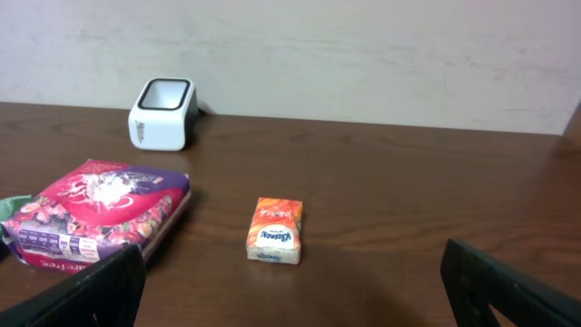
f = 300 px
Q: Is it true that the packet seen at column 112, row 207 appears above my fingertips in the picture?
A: yes
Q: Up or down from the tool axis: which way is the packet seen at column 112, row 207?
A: down
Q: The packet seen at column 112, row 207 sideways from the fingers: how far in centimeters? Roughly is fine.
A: 17 centimetres left
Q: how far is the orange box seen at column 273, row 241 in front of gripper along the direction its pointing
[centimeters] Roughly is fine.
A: 16 centimetres
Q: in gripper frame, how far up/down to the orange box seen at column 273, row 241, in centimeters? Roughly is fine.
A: 12 centimetres down
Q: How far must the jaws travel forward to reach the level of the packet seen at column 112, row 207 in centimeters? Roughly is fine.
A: 16 centimetres
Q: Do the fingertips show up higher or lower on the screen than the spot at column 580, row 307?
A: higher
